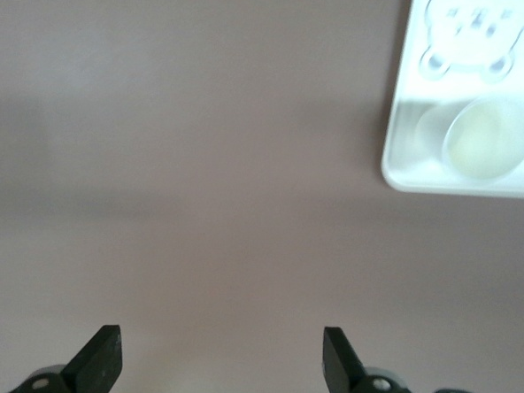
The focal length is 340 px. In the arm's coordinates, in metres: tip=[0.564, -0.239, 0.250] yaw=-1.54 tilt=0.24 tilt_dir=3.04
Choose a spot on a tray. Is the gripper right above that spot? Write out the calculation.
Tray: pixel (390, 167)
Where the gripper would land: (241, 199)
Error right in the image ≈ 0.167 m
Error up in the image ≈ 0.038 m
Image right, in the arm's axes = (cos(yaw), sin(yaw)) = (cos(-1.54), sin(-1.54)) = (0.031, -1.000)
Image up, in the arm's axes = (-sin(yaw), cos(yaw)) = (1.000, 0.031)
Move = error right × image right + error up × image up = 0.167 × (0.031, -1.000) + 0.038 × (1.000, 0.031) = (0.043, -0.166) m
Target = tip + move = (0.564, -0.239) + (0.043, -0.166) = (0.607, -0.405) m
Length of the move = √(0.043² + (-0.166)²) = 0.171 m
Lined up (within 0.02 m)? 0.171 ≥ 0.02, so no
